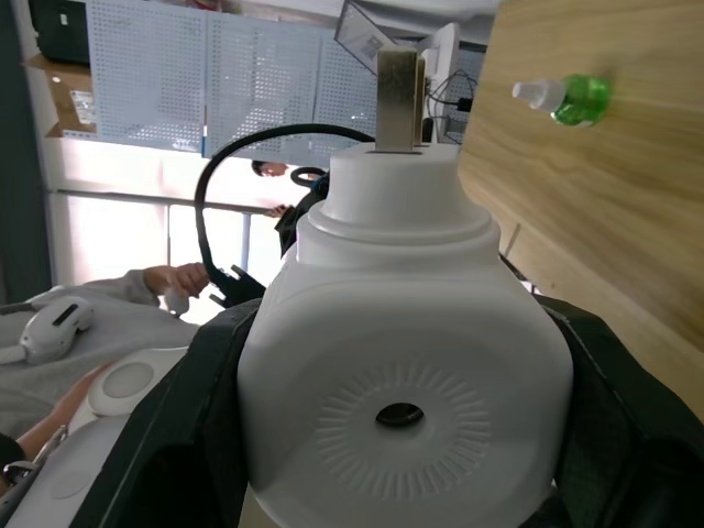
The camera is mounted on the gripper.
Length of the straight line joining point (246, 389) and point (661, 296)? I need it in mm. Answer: 333mm
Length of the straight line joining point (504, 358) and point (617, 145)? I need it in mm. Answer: 368mm
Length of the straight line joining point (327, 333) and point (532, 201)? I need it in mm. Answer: 468mm
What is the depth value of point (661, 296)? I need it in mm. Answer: 303mm
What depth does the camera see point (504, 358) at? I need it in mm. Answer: 67mm
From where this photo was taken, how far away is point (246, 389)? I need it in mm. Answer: 69mm
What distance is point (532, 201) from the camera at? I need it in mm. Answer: 479mm
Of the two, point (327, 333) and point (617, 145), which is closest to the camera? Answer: point (327, 333)
